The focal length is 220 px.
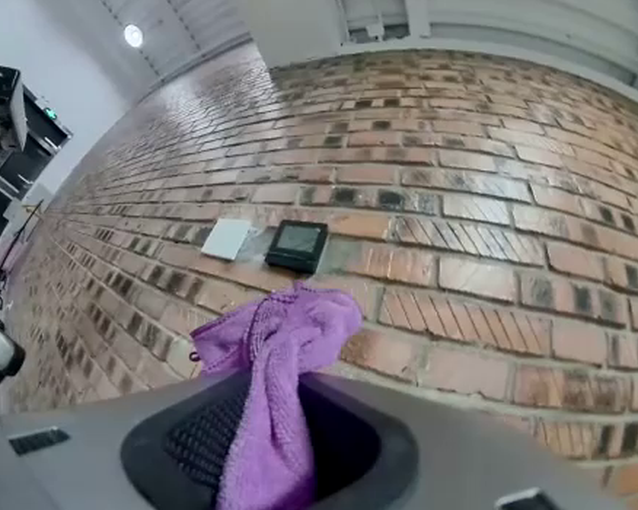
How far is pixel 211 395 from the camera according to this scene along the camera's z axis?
0.066 m

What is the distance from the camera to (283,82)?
0.774 metres

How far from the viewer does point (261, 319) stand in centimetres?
10.6

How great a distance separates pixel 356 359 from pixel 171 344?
31.7 centimetres

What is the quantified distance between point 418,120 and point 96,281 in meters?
0.997

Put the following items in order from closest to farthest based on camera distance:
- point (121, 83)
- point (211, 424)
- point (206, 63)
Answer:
point (211, 424) → point (206, 63) → point (121, 83)

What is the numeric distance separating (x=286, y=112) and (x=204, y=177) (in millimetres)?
320

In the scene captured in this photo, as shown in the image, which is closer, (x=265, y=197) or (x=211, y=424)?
(x=211, y=424)

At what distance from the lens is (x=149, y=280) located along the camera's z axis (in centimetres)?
41.2

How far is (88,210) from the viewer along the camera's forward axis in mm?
816

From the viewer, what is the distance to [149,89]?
2.920m

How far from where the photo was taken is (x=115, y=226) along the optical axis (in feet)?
1.951

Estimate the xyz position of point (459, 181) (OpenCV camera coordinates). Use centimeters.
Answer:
(23.9, -12.2, 34.5)

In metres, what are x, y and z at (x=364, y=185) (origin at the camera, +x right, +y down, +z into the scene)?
(0.084, -0.123, 0.391)

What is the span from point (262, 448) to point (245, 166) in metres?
0.568

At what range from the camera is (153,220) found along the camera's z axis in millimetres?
526

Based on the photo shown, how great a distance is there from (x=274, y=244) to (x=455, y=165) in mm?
349

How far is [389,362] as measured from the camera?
245 millimetres

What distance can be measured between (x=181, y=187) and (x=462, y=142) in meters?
0.722

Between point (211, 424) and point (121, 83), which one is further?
point (121, 83)

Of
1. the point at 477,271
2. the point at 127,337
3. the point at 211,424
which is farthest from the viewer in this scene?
the point at 127,337

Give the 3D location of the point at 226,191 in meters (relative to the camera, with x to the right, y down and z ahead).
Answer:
(-0.219, -0.157, 0.489)

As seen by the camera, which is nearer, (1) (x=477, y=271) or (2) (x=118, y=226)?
(1) (x=477, y=271)
